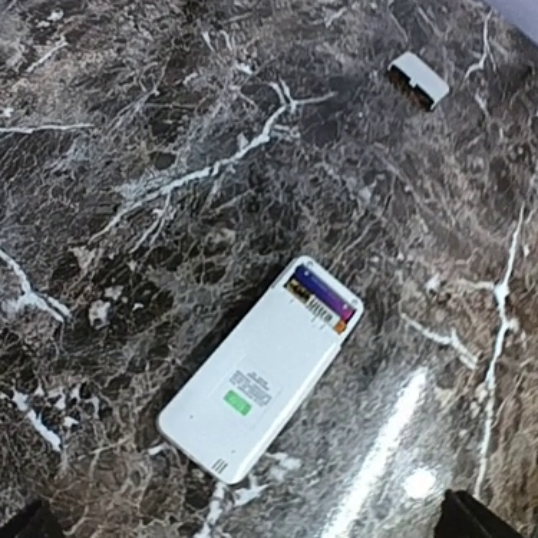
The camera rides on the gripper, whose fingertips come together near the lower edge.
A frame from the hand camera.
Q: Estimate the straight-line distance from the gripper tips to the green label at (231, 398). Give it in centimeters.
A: 16.0
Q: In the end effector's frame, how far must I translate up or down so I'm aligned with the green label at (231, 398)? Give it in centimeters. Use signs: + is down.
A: 7.7
